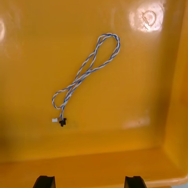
Q1. If I'm looking through this camera, how far away is the surface at <104, 27>? [inches] Roughly is fine. Don't use digits.
A1. Eight inches.

Q2. If I'm looking through this camera, how far away is the surface at <99, 163>? [inches] Roughly is fine. Don't use digits.
A2. Ten inches.

Q3. what depth is the surface at <27, 171> at
[inches] Roughly is fine. Don't use digits.
A3. Ten inches.

